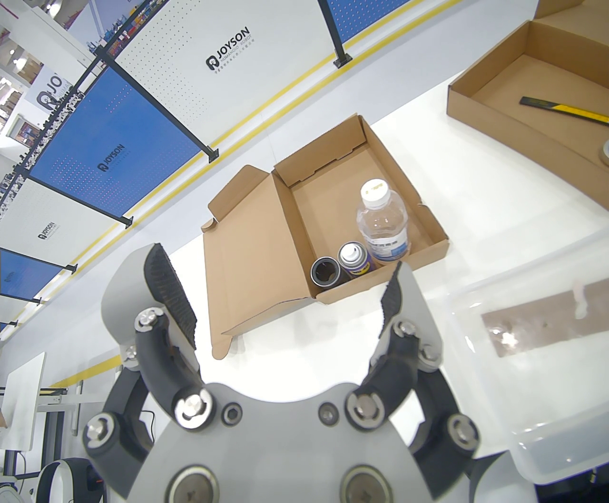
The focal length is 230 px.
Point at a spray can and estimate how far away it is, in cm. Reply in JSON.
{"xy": [354, 257], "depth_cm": 32.3}
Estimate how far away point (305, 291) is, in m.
0.385
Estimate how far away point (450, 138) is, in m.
0.415
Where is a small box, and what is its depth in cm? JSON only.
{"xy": [288, 217], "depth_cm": 46.7}
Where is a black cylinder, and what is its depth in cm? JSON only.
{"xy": [326, 271], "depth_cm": 37.8}
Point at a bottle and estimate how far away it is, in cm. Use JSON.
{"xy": [381, 212], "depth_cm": 26.7}
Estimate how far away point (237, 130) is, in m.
2.284
